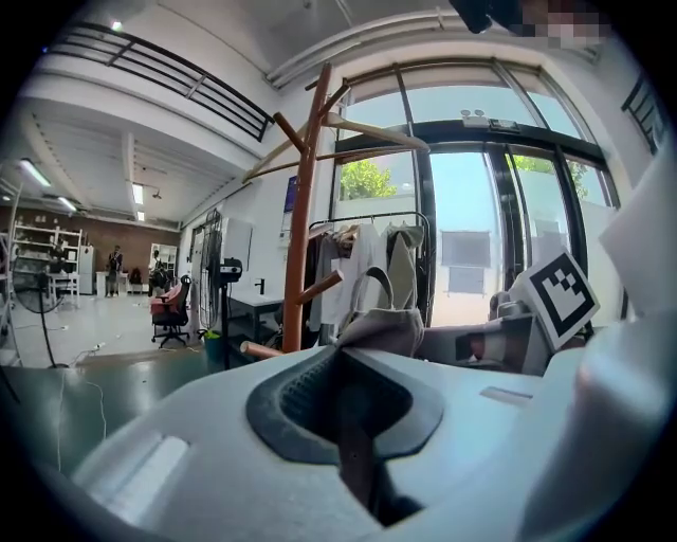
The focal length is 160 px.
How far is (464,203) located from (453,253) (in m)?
0.466

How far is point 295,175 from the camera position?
1.632 metres

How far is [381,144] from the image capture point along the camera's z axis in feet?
4.643

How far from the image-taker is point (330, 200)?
167.3cm

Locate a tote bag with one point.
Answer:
(381, 319)

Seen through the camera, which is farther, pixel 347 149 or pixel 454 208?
pixel 347 149

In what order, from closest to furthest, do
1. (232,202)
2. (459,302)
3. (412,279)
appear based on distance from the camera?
(412,279)
(459,302)
(232,202)

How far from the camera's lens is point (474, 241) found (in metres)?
1.083

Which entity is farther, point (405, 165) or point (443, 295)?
point (405, 165)

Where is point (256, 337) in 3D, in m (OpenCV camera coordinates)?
(-0.707, 0.580, 1.244)

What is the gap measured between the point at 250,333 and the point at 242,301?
0.329 metres

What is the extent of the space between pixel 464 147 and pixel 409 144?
1680mm

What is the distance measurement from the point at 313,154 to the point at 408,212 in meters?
0.933

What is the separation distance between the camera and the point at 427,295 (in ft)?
3.081

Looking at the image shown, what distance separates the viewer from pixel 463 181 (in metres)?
1.116

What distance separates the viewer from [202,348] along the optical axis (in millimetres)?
1540

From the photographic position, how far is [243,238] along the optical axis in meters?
1.919

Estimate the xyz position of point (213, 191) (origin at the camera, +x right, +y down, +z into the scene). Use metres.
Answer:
(-2.555, -1.634, 2.584)

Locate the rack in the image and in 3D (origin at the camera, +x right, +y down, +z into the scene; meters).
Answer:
[298, 223], at (-0.065, -0.078, 0.256)
